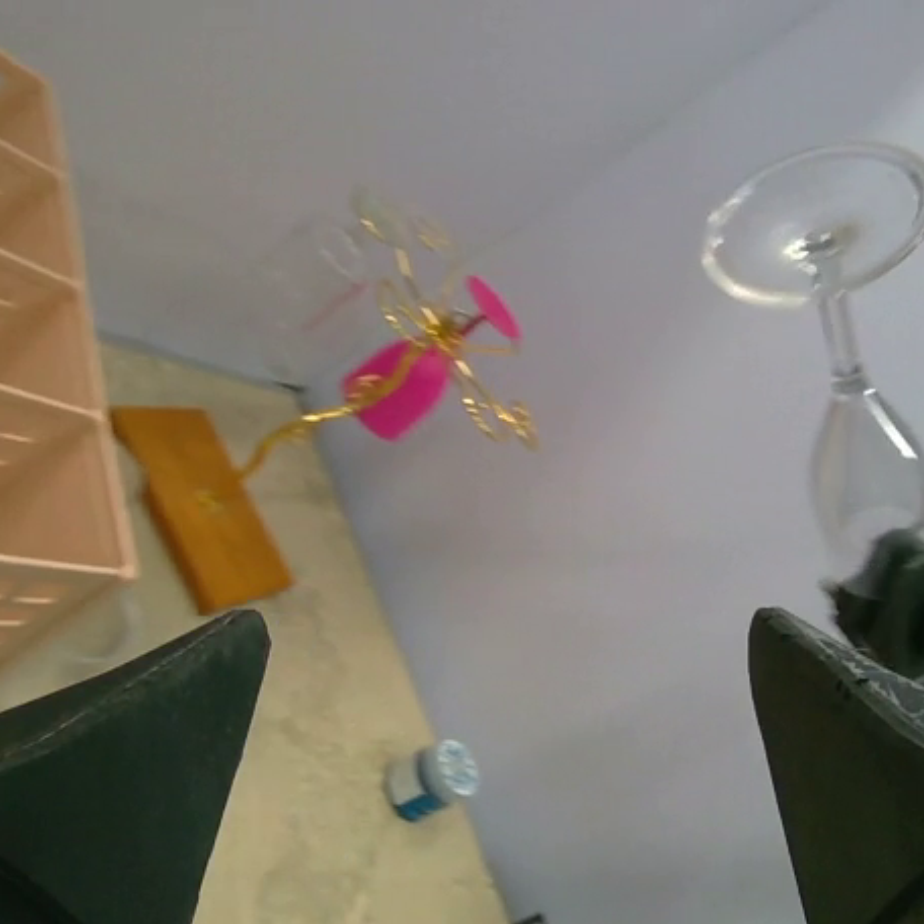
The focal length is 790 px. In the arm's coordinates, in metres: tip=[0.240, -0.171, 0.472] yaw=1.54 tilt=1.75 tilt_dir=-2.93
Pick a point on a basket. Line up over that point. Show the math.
Basket: pixel (9, 525)
Where the gripper would land: left of the image
Gap right in the image ~ -0.063 m, ignoring height (the point only appears right of the landing spot because of the viewpoint)
Gap up in the image ~ 0.191 m
Image right, in the arm's axes = (cos(yaw), sin(yaw)) = (cos(1.54), sin(1.54)) = (0.031, 1.000)
Image up, in the arm's axes = (-sin(yaw), cos(yaw)) = (-1.000, 0.031)
Move = gap right * image right + gap up * image up = -0.063 * (0.031, 1.000) + 0.191 * (-1.000, 0.031) = (-0.193, -0.057) m
Target = tip + move = (0.240, -0.171) + (-0.193, -0.057) = (0.047, -0.228) m
Distance to move = sqrt((-0.193)**2 + (-0.057)**2) = 0.201 m
Already lined up (within 0.02 m)? 0.201 >= 0.02, so no
